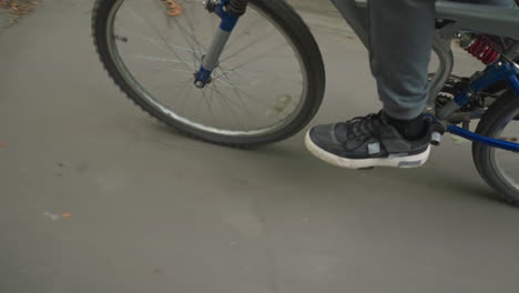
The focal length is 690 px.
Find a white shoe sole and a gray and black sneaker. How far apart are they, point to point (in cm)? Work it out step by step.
White shoe sole: at (367, 161), depth ≈ 158.4 cm
Gray and black sneaker: at (367, 144), depth ≈ 157.4 cm
Difference in the image plane ≈ 3.8 cm
Depth difference = 158.4 - 157.4 = 1.0 cm
Straight-line distance = √(difference in the image plane² + depth difference²) = √(3.8² + 1.0²) = 3.9 cm
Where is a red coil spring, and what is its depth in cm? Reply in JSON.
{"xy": [484, 50], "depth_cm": 156.7}
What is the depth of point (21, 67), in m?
2.039
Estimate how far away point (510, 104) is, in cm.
158.3
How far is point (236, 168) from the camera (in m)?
1.797
